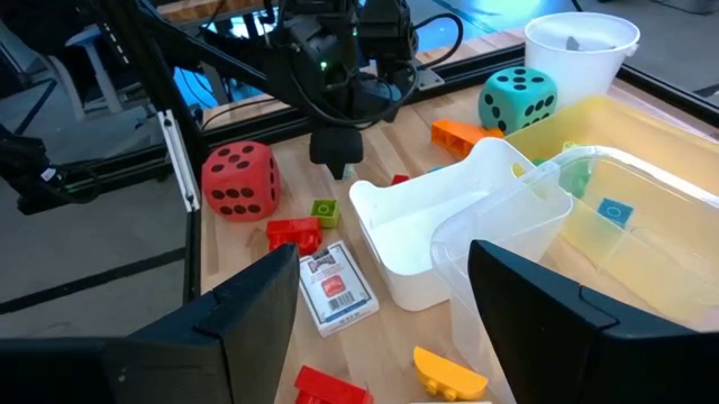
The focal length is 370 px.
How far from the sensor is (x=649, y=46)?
7.968 ft

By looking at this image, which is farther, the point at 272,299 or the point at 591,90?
the point at 591,90

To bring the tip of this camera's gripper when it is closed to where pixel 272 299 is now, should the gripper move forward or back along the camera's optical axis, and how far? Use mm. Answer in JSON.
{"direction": "back", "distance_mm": 29}

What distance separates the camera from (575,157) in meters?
0.301

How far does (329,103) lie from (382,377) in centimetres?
28.1

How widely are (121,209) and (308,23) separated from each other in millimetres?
1941

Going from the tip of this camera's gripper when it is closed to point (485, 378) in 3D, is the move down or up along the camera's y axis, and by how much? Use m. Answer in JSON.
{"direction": "down", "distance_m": 0.126}

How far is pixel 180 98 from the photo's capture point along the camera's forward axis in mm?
542

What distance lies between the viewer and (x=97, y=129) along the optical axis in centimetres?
237.0

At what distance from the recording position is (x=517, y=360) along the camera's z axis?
8.3 centimetres

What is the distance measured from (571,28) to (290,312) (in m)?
0.667

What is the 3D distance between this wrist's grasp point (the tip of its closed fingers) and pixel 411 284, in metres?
0.238

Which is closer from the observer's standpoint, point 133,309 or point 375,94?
point 375,94

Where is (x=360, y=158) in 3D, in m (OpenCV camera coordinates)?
(0.002, -0.048, 0.427)

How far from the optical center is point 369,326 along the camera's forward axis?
0.371m

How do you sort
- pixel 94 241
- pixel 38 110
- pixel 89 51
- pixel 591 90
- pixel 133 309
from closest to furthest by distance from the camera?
1. pixel 591 90
2. pixel 133 309
3. pixel 89 51
4. pixel 94 241
5. pixel 38 110

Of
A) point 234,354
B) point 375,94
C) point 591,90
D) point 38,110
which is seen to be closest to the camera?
point 234,354

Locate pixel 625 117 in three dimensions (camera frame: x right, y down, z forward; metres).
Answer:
(0.342, -0.106, 0.464)

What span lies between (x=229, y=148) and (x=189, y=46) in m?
0.160

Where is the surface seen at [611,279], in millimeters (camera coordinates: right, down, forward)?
(260, 82, 372)

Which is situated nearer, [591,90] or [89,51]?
[591,90]

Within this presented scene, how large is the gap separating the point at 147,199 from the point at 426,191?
1885 mm

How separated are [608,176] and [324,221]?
30.3 centimetres

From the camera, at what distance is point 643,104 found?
569mm

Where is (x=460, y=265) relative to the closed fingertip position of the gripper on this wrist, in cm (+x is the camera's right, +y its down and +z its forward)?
(5.9, 2.6, 14.2)

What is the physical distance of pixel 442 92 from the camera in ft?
2.189

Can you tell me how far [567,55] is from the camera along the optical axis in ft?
1.620
